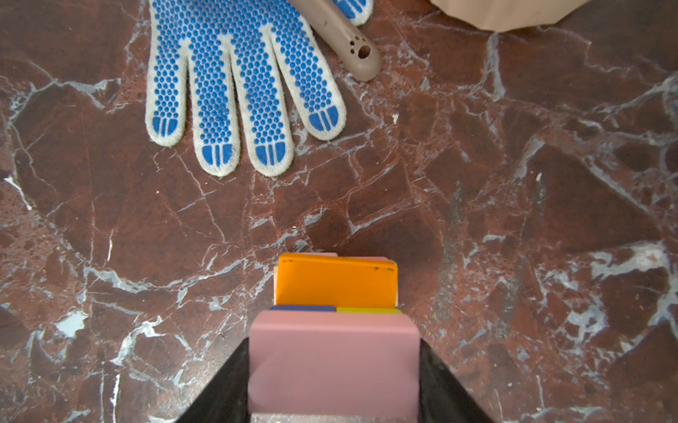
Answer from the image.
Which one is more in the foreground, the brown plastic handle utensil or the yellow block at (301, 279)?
the yellow block
